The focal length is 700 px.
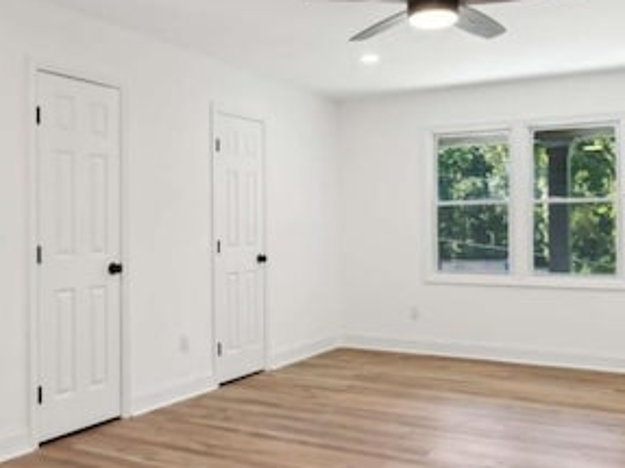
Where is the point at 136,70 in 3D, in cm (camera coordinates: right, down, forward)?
(-118, -110, 467)

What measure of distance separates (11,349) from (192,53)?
2514 millimetres

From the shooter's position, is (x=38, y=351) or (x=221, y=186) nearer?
(x=38, y=351)

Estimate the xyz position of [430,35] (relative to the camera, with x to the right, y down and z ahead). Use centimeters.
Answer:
(79, -134, 471)

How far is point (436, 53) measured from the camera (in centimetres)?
518

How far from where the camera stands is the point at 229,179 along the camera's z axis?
5668mm

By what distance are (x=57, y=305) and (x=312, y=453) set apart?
1709 mm

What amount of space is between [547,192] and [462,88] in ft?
4.11

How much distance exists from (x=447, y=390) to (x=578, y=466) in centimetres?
174

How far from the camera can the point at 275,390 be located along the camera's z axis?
17.6ft

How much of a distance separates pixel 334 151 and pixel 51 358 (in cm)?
393

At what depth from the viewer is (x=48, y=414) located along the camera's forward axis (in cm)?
404

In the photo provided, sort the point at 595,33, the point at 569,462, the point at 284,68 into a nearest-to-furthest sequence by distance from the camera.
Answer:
1. the point at 569,462
2. the point at 595,33
3. the point at 284,68

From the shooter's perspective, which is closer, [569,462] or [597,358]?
[569,462]

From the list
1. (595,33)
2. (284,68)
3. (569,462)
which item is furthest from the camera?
(284,68)

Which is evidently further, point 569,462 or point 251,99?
point 251,99

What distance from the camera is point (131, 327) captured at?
4.62m

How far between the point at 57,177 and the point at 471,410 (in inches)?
120

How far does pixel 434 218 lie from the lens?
6868mm

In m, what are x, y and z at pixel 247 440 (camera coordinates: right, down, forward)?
(-0.38, 1.21, 4.11)

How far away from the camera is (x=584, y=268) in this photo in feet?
20.3

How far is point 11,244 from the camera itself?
3832 mm

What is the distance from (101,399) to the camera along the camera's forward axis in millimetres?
4411
